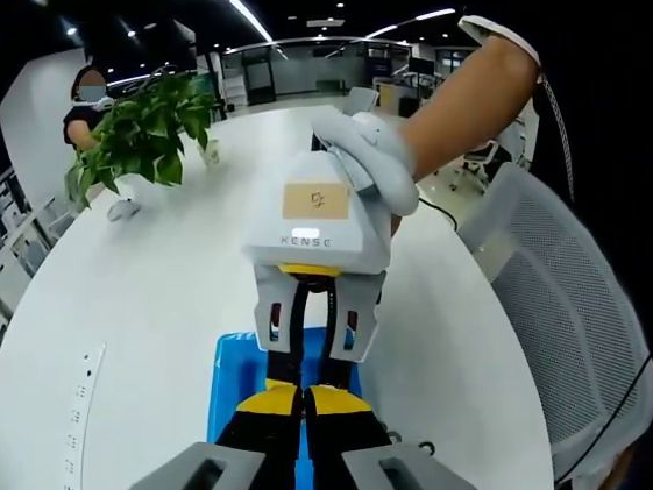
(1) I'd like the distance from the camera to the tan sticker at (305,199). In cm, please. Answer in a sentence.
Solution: From the lens, the tan sticker at (305,199) is about 9.1 centimeters away.
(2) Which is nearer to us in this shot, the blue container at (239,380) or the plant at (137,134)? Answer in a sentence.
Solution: Between the blue container at (239,380) and the plant at (137,134), the lens is nearest to the blue container.
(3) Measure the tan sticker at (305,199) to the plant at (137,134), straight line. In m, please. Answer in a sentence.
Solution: In the real scene, the tan sticker at (305,199) and the plant at (137,134) are separated by 0.479 meters, point to point.
